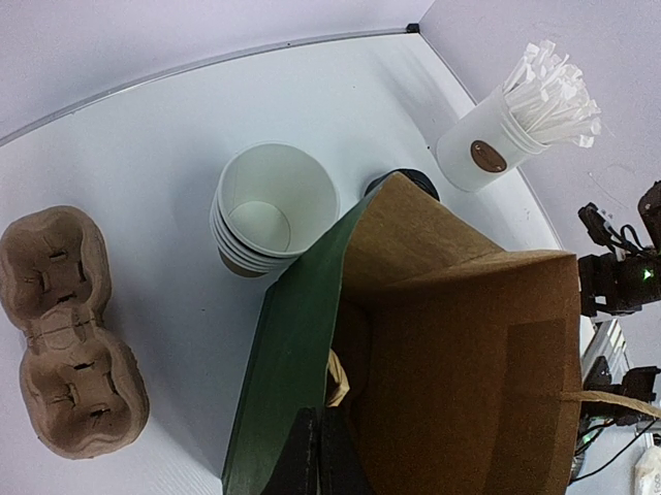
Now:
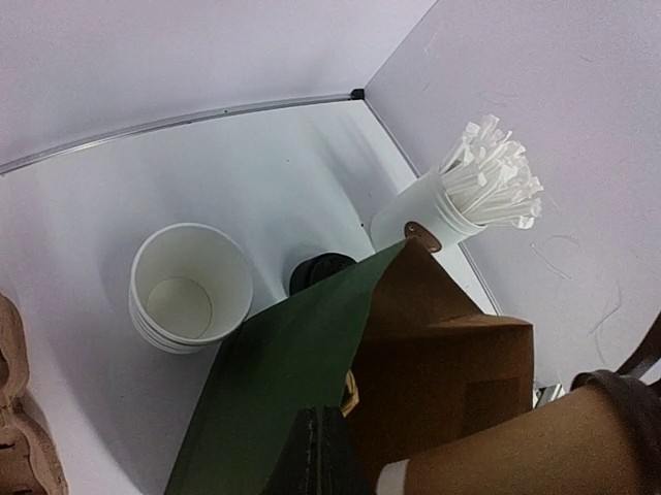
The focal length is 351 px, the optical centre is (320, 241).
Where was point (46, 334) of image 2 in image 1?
[127, 256]
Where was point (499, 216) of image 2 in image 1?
[561, 133]
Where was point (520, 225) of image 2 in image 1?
[580, 143]
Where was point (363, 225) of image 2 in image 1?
[429, 147]
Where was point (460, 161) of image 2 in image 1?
[522, 80]
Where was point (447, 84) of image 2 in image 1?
[501, 15]
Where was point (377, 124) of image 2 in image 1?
[434, 55]
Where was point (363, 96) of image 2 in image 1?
[418, 30]
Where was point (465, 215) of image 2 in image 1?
[529, 133]
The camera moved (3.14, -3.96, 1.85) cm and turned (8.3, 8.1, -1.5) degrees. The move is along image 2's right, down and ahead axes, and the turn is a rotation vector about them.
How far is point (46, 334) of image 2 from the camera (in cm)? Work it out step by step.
In image 1: (127, 256)
Lens distortion: too large to triangulate
Depth ≈ 26.9 cm
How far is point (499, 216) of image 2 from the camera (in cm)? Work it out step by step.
In image 1: (561, 133)
Lens distortion: too large to triangulate
Depth ≈ 37.1 cm
